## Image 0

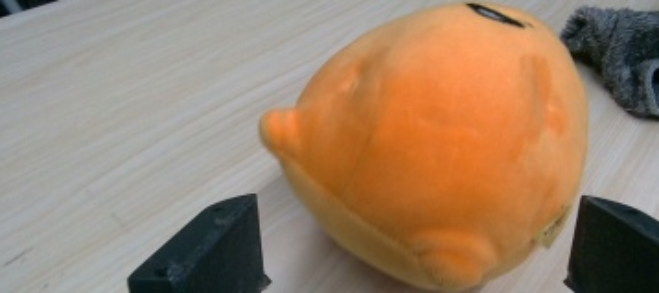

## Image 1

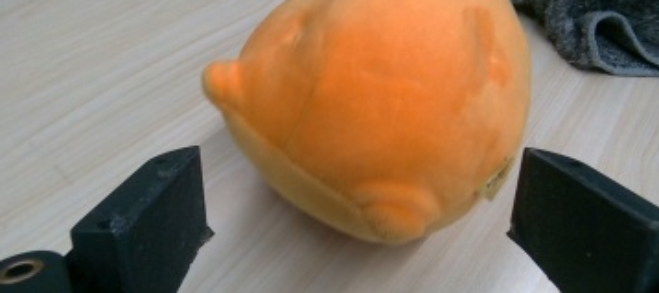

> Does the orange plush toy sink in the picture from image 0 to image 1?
no
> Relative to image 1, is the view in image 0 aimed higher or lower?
higher
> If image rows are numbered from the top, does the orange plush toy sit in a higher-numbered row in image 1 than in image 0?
no
